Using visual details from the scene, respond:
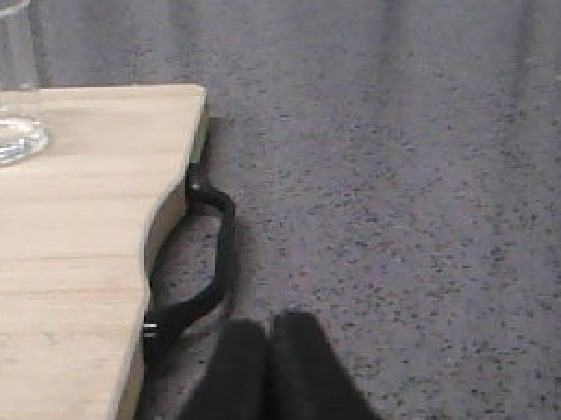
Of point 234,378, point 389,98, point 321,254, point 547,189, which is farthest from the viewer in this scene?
point 389,98

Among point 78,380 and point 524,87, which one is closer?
point 78,380

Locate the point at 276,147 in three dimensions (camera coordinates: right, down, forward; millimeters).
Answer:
(-2, -28, 403)

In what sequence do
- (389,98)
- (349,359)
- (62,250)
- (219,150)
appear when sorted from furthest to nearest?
(389,98)
(219,150)
(62,250)
(349,359)

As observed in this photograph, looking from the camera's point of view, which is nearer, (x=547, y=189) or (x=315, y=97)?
(x=547, y=189)

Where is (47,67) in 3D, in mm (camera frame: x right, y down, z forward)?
(-135, -83, 520)

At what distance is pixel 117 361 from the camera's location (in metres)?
0.241

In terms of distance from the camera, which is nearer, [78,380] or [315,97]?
[78,380]

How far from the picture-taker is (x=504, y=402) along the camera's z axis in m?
0.248

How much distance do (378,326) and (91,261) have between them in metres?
0.091

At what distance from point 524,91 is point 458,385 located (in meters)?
0.232

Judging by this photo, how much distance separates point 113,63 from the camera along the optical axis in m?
0.518

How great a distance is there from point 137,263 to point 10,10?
4.64 inches

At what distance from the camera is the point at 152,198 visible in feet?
1.062

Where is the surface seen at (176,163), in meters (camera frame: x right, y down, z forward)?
(-0.040, -0.018, 0.348)

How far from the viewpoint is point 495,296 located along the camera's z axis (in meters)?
0.292

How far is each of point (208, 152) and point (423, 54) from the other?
0.550ft

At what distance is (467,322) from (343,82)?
0.722 ft

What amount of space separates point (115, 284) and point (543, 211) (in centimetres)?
16.3

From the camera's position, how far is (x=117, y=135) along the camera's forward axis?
14.77 inches

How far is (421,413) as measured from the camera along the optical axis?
0.246 meters

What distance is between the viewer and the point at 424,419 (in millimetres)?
244

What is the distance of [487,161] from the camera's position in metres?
0.379
